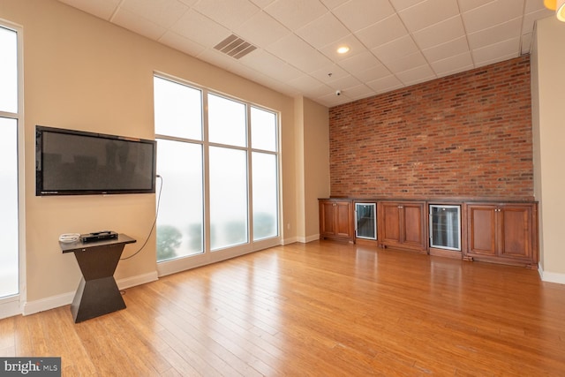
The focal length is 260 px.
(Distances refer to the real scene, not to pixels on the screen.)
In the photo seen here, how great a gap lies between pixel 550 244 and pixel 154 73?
606 centimetres

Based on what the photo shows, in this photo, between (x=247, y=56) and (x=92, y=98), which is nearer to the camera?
(x=92, y=98)

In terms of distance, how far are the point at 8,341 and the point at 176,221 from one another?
2.14 metres

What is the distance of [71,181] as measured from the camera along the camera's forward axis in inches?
117

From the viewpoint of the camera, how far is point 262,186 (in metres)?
5.62

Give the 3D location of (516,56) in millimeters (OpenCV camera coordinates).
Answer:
(4068, -2283, 4434)

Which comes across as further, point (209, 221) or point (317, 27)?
point (209, 221)

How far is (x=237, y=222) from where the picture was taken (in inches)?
200

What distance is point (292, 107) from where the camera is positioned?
20.6ft

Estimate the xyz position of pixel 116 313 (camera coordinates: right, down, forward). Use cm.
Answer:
(-176, 134, 272)

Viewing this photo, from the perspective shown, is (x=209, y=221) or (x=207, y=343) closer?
(x=207, y=343)

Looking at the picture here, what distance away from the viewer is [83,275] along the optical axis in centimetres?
268

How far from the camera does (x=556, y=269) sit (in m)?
3.36

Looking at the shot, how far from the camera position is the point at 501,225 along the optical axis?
163 inches

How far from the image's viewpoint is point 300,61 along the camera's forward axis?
4496mm

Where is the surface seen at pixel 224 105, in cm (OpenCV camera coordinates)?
(-111, -159, 489)

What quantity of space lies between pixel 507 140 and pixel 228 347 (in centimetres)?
553

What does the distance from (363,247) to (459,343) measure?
3512mm

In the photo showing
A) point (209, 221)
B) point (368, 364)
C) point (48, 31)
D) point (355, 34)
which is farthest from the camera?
point (209, 221)

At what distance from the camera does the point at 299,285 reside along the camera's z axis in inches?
135

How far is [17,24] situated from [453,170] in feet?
22.4

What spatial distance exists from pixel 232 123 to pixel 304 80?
1733 millimetres

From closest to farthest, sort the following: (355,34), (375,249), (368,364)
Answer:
(368,364) → (355,34) → (375,249)
